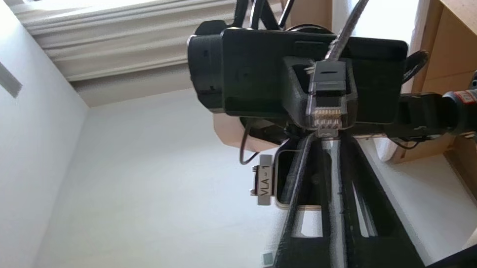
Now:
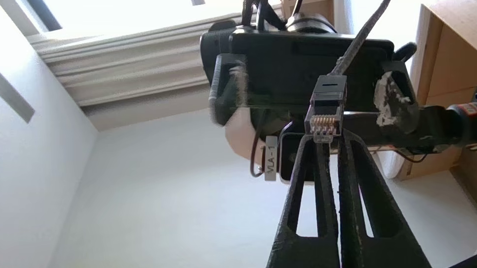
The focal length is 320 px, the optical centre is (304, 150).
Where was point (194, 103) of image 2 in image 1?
[188, 81]
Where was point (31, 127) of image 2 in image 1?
[18, 102]
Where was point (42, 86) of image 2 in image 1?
[29, 59]
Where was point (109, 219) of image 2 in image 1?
[102, 197]
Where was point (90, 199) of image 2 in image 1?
[82, 177]
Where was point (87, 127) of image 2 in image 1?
[77, 103]
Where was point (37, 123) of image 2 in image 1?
[24, 98]
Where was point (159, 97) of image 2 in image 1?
[152, 74]
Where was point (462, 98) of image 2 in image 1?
[459, 82]
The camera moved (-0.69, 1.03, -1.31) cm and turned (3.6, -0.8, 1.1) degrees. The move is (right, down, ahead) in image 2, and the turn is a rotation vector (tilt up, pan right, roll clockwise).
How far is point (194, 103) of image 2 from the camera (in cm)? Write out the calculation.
Match in image 1: (188, 81)
Lens distortion: small
With the camera's turn undone = (188, 81) rotated by (-3.6, 0.8, -1.1) degrees = (193, 104)
Parallax in x = 193 − 194 = -1 px, too small to triangulate
Depth ≈ 287.7 cm
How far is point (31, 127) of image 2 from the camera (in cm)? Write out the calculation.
Match in image 1: (18, 102)
Lens distortion: too large to triangulate
Depth ≈ 212.5 cm
